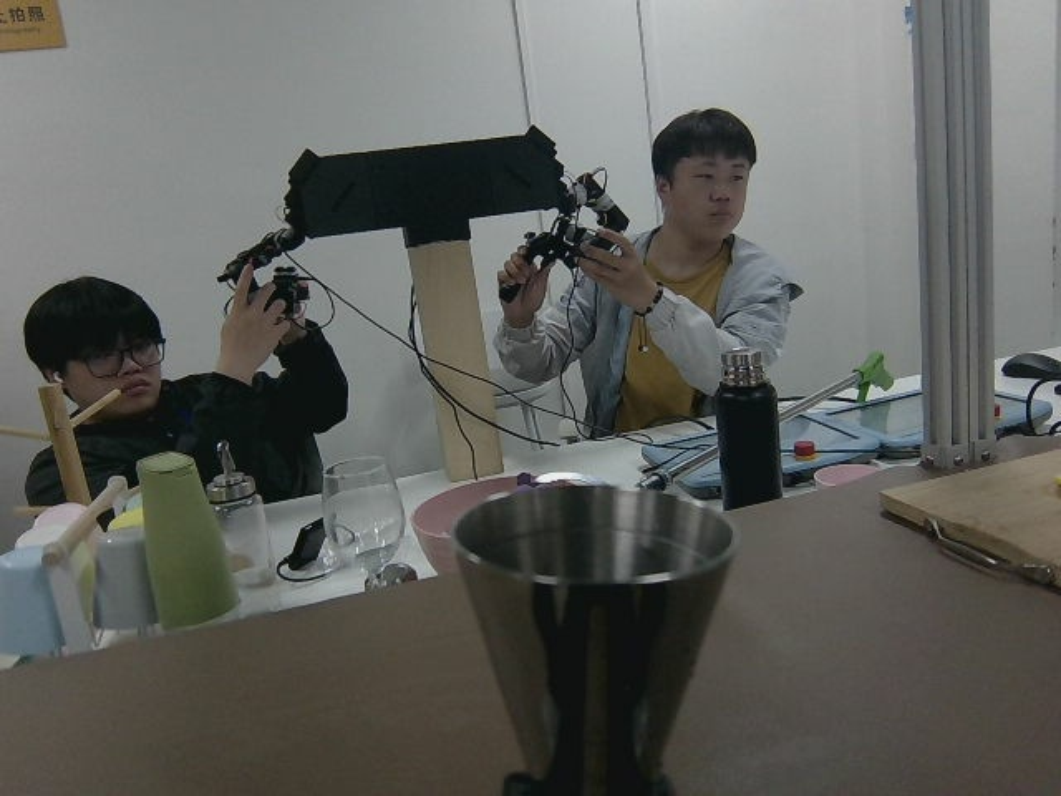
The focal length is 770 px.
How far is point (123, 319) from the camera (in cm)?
131.0
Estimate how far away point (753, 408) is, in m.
0.874
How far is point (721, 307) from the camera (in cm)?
155.0
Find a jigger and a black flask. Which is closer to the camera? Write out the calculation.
Jigger: at (599, 630), depth ≈ 16.0 cm
Black flask: at (746, 398), depth ≈ 87.4 cm
Compare the depths: 16.0 < 87.4
Closer: jigger
